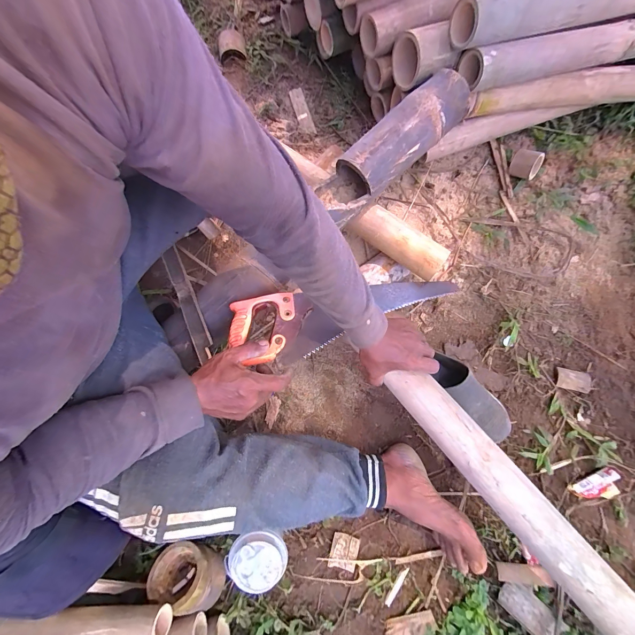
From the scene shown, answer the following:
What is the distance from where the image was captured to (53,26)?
14.2cm

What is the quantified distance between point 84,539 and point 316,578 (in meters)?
0.395

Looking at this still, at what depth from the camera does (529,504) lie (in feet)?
1.387

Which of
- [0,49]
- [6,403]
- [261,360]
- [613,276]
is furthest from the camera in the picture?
[613,276]

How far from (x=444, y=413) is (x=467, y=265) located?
387 millimetres

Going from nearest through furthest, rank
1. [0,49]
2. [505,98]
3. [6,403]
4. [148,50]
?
[0,49] → [148,50] → [6,403] → [505,98]

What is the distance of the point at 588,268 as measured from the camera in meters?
0.715

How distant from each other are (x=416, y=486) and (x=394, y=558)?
0.155 m

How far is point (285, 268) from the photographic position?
0.378 meters

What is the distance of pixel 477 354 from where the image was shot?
64.6 centimetres

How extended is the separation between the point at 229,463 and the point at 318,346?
0.211 metres

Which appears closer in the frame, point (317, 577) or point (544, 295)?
point (317, 577)

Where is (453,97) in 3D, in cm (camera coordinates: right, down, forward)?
(24.4, -39.5, 54.0)

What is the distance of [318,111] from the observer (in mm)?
783

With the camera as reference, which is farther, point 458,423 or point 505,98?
point 505,98

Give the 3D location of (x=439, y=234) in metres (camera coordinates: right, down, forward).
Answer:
(0.288, -0.196, 0.715)

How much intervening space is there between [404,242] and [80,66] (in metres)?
0.515

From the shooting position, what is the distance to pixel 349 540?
561 mm

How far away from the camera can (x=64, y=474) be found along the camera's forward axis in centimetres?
31.4

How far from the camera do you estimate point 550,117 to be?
29.47 inches

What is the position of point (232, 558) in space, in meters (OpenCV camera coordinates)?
(-0.128, 0.364, 0.455)

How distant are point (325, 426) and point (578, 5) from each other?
927 mm

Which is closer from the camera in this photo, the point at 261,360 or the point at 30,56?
the point at 30,56
